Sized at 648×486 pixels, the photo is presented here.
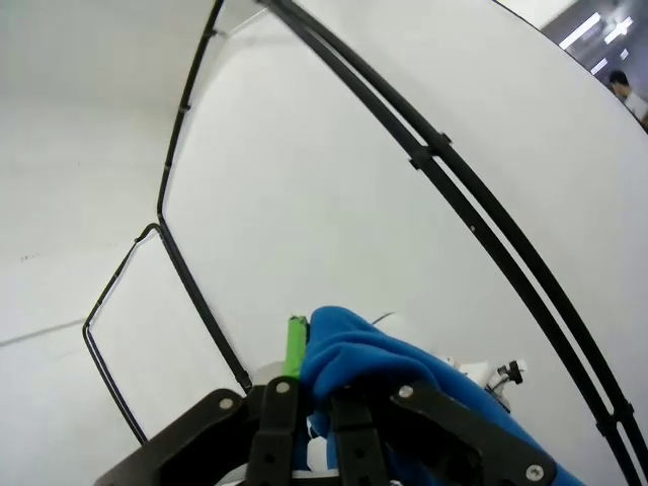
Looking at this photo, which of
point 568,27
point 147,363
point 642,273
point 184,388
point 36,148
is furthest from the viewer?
point 36,148

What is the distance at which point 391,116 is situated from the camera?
0.54m

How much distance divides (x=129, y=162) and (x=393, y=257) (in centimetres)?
332.1

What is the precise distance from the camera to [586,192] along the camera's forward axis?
2.048ft

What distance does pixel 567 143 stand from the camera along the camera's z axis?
0.63 meters

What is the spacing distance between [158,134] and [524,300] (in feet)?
13.26

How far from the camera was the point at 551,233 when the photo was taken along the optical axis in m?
0.67

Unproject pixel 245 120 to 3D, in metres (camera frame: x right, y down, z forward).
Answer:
(-0.214, -0.353, 0.952)

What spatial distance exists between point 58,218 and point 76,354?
1177 millimetres

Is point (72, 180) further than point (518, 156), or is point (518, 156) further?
point (72, 180)

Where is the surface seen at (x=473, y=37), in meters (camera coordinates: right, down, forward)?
(0.331, -0.470, 0.675)

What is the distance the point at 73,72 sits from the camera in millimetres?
2583

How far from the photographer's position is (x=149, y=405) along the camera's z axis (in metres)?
1.49

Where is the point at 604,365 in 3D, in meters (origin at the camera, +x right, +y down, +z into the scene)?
(0.412, 0.168, 0.409)

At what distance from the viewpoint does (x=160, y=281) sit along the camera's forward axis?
1.32 metres

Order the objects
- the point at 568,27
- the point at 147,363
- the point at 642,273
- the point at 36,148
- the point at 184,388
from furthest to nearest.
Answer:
1. the point at 36,148
2. the point at 568,27
3. the point at 147,363
4. the point at 184,388
5. the point at 642,273

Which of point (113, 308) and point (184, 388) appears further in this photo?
point (113, 308)

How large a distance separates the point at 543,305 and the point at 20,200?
339.0 centimetres

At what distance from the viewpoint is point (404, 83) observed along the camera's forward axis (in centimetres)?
76.5

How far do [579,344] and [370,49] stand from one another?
75.8 cm

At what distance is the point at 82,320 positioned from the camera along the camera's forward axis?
7.730 feet

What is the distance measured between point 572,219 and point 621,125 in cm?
24.2

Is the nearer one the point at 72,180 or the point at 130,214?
the point at 72,180
